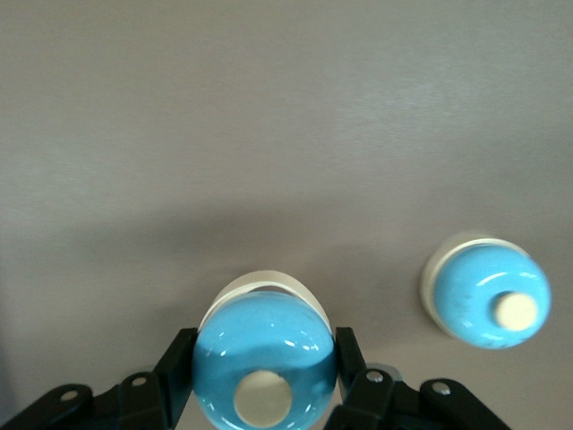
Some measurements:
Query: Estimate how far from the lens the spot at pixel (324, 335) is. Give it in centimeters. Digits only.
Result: 13.3
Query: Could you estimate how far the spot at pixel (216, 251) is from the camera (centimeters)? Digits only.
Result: 21.6
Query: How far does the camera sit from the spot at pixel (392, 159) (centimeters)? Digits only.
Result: 20.4
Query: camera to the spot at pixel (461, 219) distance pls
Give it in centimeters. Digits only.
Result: 20.7
